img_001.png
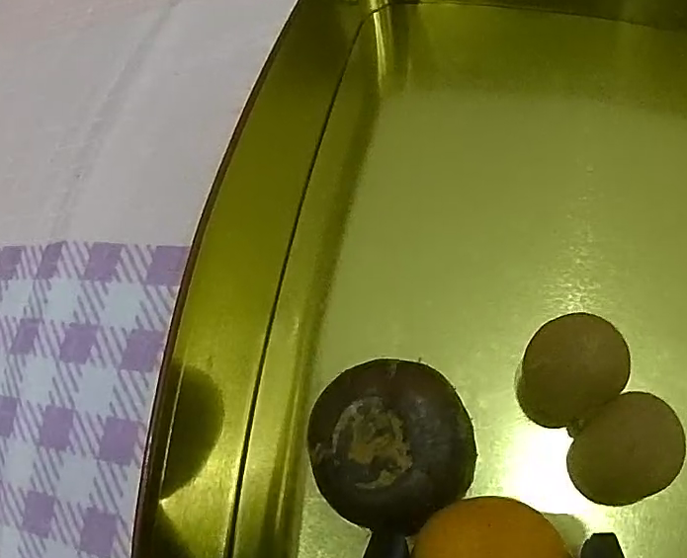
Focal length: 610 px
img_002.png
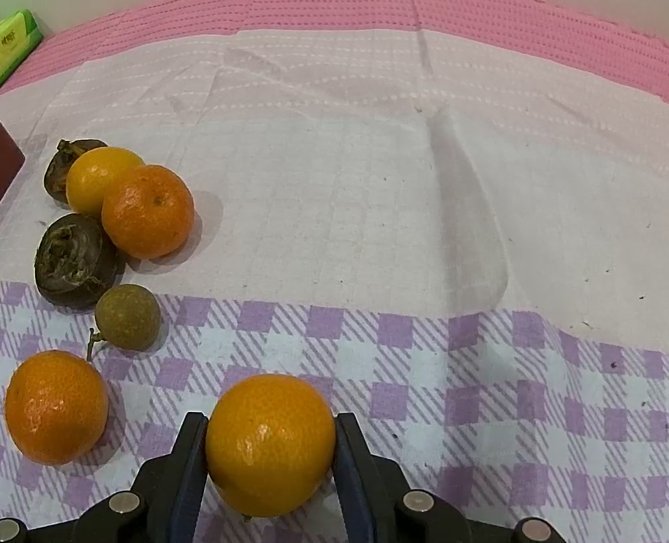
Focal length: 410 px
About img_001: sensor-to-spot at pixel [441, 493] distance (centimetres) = 11.6
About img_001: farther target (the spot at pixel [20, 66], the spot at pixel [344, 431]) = spot at pixel [20, 66]
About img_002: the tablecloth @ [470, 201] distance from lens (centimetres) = 16.2
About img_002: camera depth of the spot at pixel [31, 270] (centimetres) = 16.1
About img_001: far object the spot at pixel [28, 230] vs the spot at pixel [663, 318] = spot at pixel [28, 230]
